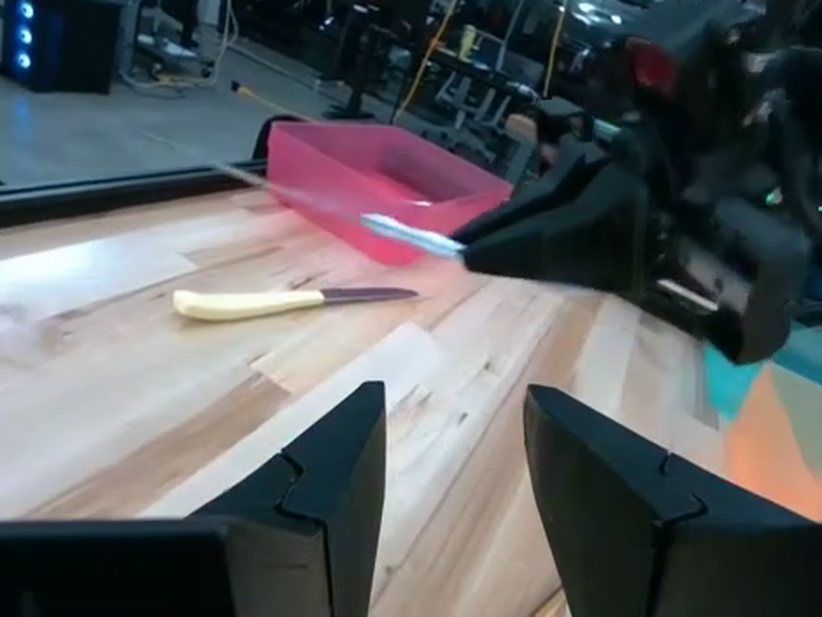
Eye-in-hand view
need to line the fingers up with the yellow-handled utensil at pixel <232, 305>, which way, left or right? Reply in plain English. Pretty sure it's left.
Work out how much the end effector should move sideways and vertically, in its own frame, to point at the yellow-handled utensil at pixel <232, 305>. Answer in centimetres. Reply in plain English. To center the yellow-handled utensil at pixel <232, 305> on the tool axis, the gripper moves 12.1 cm left and 6.7 cm down.
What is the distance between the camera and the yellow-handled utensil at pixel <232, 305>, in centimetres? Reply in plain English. The yellow-handled utensil at pixel <232, 305> sits about 36.5 cm away.
